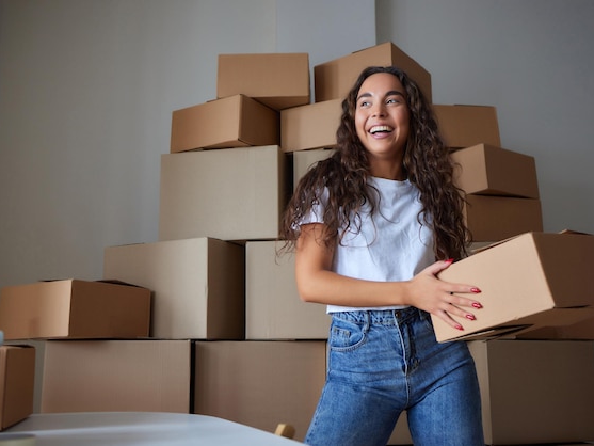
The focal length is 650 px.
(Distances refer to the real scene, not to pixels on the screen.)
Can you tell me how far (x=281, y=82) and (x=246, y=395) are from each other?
97cm

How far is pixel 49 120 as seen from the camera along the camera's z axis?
2.52 metres

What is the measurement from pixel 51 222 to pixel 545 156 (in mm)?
1980

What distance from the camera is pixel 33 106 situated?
8.26 ft

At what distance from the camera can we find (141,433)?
2.13 ft

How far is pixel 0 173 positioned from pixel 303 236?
1.71m

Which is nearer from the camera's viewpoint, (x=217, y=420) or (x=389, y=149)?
(x=217, y=420)

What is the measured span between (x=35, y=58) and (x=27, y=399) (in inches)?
79.4

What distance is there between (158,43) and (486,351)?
175 centimetres

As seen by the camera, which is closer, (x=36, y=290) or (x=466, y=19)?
(x=36, y=290)

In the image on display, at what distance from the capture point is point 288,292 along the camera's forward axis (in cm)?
186

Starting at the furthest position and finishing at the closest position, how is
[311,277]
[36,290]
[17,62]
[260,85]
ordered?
[17,62], [260,85], [36,290], [311,277]

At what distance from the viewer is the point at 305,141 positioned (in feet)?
6.70

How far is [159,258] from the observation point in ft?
6.29

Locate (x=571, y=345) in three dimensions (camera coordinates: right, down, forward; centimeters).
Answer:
(78, 35, 185)

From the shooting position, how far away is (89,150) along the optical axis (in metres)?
2.51

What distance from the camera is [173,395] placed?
1764 millimetres

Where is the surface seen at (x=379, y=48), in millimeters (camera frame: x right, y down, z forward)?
(253, -537, 2011)

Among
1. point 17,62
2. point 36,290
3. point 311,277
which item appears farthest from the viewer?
point 17,62

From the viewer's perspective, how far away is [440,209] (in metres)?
1.21

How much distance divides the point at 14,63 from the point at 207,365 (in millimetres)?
1511

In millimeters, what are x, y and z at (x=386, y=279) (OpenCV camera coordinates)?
(155, 97, 1128)

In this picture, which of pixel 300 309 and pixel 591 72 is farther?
pixel 591 72
